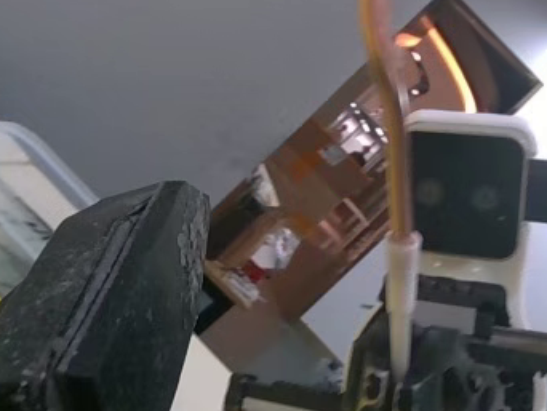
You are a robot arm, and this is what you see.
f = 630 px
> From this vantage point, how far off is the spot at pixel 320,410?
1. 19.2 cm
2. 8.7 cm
1
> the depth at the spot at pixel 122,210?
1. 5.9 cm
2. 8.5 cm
2
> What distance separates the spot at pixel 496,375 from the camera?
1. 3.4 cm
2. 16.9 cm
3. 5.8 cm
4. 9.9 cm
2
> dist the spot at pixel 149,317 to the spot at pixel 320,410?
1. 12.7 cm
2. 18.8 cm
1
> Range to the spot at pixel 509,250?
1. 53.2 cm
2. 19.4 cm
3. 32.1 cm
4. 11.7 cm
2
